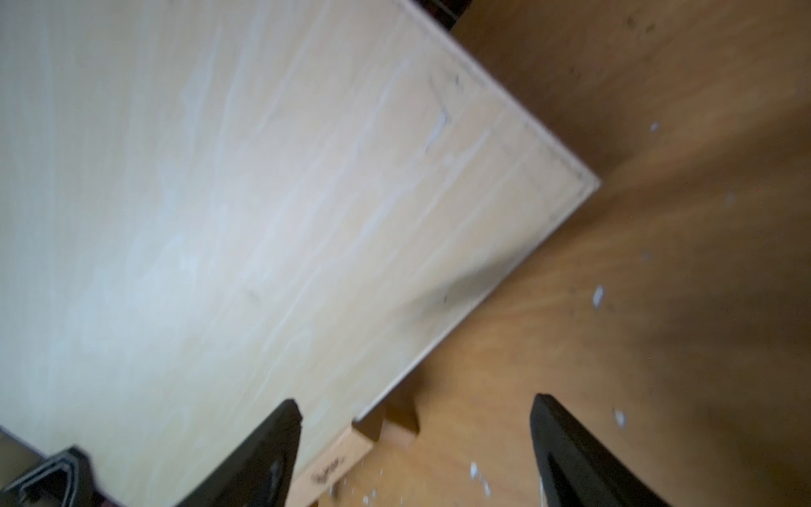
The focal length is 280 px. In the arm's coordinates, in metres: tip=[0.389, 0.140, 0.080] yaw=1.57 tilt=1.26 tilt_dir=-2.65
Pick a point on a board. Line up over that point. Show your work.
Board: pixel (280, 183)
Going straight down, the gripper lands at: (546, 422)
Gap right in the image ≈ -0.025 m
Gap up in the image ≈ 0.084 m
Image right, in the arm's axes = (cos(yaw), sin(yaw)) = (cos(1.57), sin(1.57)) = (0.001, 1.000)
Image up, in the arm's axes = (-sin(yaw), cos(yaw)) = (-1.000, 0.001)
Move = gap right × image right + gap up × image up = -0.025 × (0.001, 1.000) + 0.084 × (-1.000, 0.001) = (-0.084, -0.025) m
New position = tip + move = (0.389, 0.140) + (-0.084, -0.025) = (0.305, 0.115) m
Distance to move = √((-0.084)² + (-0.025)²) = 0.088 m
Lined up before the move (within 0.02 m)? 0.088 ≥ 0.02, so no
